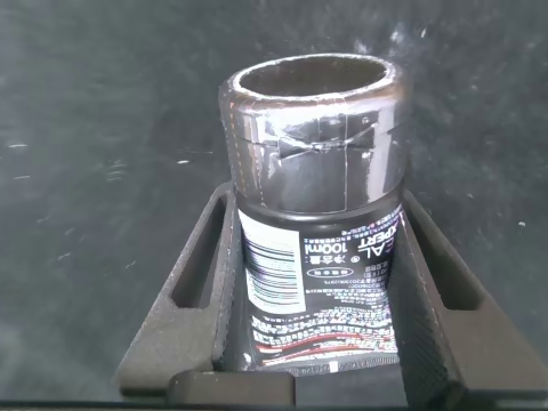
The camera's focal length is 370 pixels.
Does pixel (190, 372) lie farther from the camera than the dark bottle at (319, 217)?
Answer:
no
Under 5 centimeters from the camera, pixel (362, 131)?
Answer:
no
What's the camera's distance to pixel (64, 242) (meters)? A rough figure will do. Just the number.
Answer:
0.16
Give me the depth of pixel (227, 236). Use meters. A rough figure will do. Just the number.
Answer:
0.09
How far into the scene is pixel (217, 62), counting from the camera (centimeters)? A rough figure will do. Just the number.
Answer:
13
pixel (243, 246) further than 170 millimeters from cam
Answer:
no
